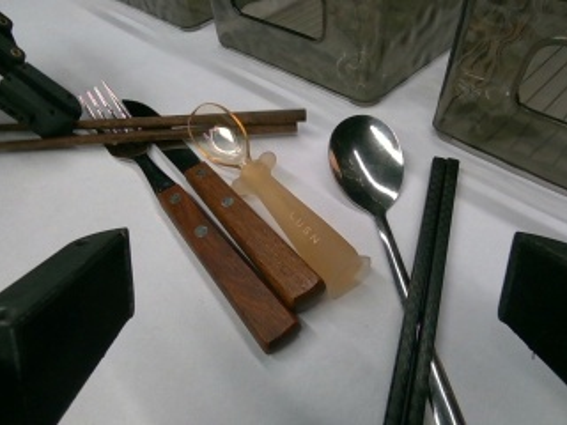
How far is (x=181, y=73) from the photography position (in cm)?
28.1

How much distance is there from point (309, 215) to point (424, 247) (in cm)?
4.9

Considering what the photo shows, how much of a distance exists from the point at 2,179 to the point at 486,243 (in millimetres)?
259

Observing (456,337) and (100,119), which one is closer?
(456,337)

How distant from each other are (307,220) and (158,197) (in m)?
0.077

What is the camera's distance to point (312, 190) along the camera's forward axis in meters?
0.191

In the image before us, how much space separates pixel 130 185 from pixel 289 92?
0.115 m

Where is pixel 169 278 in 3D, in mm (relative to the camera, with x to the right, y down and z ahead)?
(-49, 29, 165)

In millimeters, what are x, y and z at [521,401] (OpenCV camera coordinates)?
(76, 60, 123)

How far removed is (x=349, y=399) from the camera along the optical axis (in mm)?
128

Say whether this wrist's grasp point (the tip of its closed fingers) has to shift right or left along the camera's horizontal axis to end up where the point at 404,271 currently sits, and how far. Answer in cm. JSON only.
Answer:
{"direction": "right", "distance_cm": 4.2}

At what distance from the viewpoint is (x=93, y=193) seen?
0.205 m

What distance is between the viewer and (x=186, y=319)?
151 millimetres

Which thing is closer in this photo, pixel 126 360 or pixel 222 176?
pixel 126 360

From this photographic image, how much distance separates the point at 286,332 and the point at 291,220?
0.050m

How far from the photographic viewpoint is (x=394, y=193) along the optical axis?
0.180 m

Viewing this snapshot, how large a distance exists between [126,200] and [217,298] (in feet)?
0.264

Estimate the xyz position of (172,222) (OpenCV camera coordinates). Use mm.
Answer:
(-54, 5, 185)

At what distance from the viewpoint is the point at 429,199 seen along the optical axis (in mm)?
175

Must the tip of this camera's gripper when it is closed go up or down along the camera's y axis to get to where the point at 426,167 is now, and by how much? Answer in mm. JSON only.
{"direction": "up", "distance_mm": 29}

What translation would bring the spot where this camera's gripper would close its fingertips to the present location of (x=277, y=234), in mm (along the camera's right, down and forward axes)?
(-9, 3, 48)

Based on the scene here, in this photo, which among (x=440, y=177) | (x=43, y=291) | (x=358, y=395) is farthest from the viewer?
(x=440, y=177)

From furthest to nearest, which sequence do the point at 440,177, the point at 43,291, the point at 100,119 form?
the point at 100,119, the point at 440,177, the point at 43,291

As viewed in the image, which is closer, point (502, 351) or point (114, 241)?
point (114, 241)

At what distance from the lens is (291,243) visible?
17.0cm

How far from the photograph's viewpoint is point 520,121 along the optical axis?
0.556ft

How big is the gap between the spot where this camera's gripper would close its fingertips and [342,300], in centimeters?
5.1
